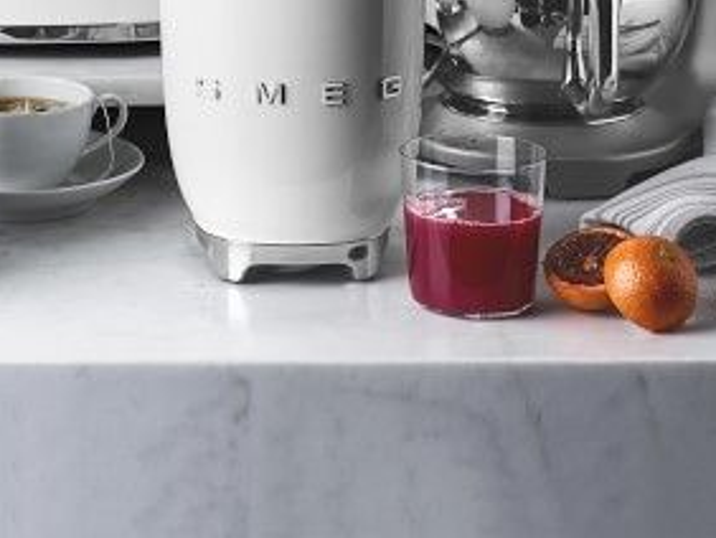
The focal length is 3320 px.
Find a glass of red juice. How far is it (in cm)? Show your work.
Position in the image: (473, 224)
Edge pixels: (470, 138), (476, 318)
Span in pixels = sqrt((476 - 470)**2 + (318 - 138)**2) = 180 px
Physical span ~ 10.5 cm
Distance = focal length * physical span / span in pixels = 3320 * 10.5 / 180 = 193.7 cm
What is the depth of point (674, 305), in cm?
189.6
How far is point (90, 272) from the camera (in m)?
2.015
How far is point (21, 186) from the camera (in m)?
2.098
